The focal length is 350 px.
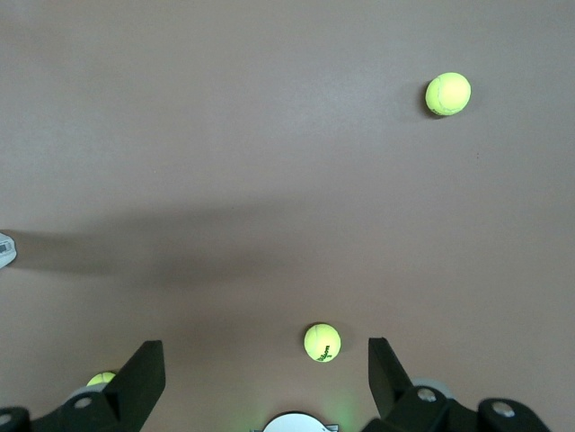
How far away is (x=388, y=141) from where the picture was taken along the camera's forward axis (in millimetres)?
608

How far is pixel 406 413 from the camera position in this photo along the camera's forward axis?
0.10m

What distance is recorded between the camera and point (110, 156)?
0.62 metres

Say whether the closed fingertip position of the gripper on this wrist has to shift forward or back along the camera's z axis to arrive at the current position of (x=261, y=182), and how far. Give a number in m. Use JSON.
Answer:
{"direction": "forward", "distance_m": 0.463}

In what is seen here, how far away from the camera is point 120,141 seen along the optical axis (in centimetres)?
61.6

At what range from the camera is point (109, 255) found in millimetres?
661

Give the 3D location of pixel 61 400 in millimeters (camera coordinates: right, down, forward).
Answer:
(-483, 386, 729)

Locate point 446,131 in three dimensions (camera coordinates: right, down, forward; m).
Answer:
(0.274, -0.149, 0.603)

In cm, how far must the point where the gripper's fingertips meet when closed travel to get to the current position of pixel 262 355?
58.1

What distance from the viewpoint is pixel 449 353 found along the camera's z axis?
692 millimetres

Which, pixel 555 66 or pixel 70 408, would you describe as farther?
pixel 555 66

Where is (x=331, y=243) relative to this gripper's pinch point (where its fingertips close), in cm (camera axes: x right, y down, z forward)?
(8.8, -1.1, 48.5)

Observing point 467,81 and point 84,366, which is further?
point 84,366

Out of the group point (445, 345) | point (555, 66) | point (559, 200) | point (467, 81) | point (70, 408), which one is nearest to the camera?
point (70, 408)

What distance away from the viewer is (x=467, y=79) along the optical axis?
0.58 m

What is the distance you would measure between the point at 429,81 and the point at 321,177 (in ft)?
0.80

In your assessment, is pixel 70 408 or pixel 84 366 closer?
pixel 70 408

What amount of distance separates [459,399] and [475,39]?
27.06 inches

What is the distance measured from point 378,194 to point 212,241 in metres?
0.32

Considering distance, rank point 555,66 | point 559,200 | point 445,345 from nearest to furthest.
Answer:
point 555,66 < point 559,200 < point 445,345

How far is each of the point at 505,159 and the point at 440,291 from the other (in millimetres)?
266

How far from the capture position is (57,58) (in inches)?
23.15

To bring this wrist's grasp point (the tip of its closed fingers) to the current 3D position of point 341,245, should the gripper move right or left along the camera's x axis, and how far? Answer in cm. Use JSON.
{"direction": "right", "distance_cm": 10.8}

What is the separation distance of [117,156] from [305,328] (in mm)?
478

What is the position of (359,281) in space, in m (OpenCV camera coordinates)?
(0.134, 0.122, 0.664)

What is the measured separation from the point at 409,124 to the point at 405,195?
0.12 meters

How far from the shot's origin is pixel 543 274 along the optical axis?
0.65 metres
